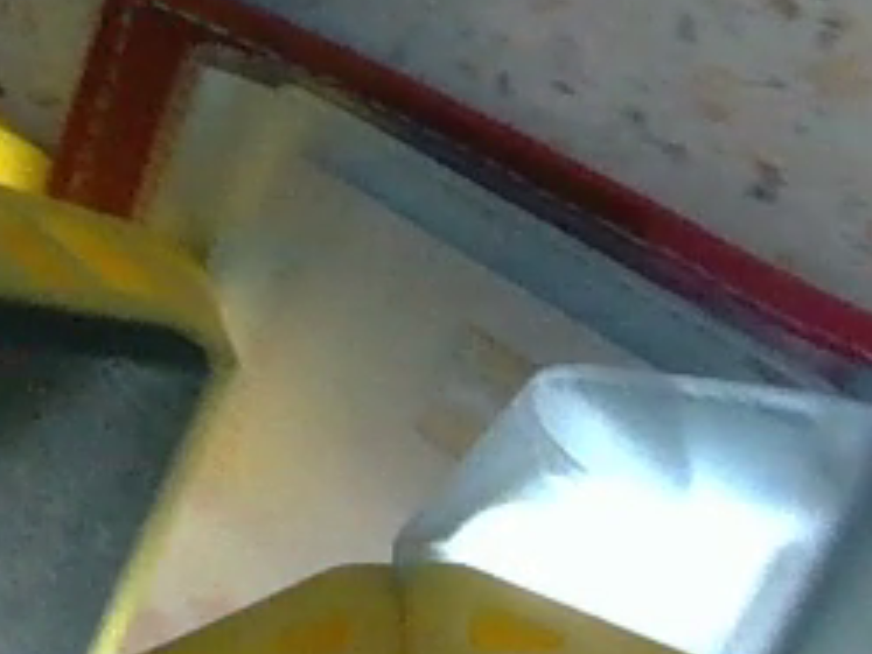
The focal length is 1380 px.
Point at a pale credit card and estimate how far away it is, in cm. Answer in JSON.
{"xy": [663, 498], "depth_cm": 11.9}
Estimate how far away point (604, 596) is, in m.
0.122
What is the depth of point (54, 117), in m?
0.140
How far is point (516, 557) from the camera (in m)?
0.123
